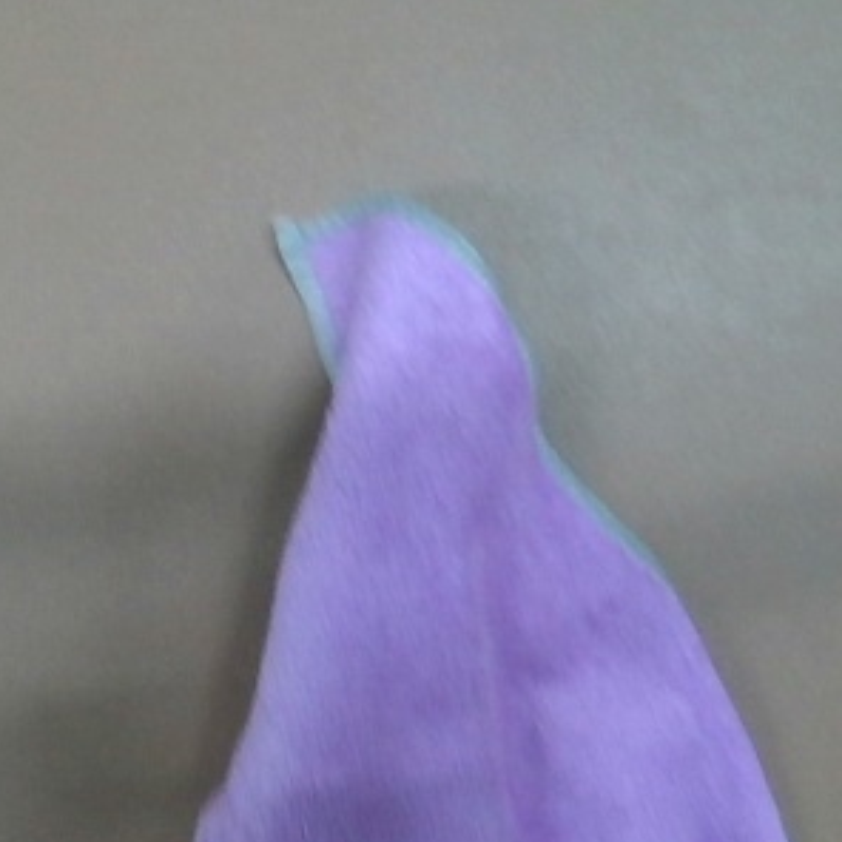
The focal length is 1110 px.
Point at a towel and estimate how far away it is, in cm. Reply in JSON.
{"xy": [493, 735], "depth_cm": 26.0}
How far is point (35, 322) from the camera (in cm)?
27.1
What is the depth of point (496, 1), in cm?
25.4
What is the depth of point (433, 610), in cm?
25.2
